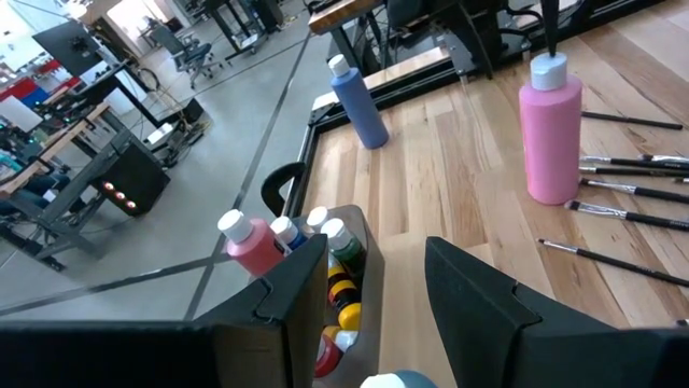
more remote of the spot at pixel (479, 262) and the spot at pixel (624, 268) ... The spot at pixel (624, 268).
distance from camera to the spot at pixel (237, 126) ... 12 feet.
distance camera to the spot at pixel (432, 139) ... 2 feet.
closest between the spot at pixel (257, 147) and the spot at pixel (377, 25) ... The spot at pixel (377, 25).
the spot at pixel (116, 33) distance to camera ... 17 feet.
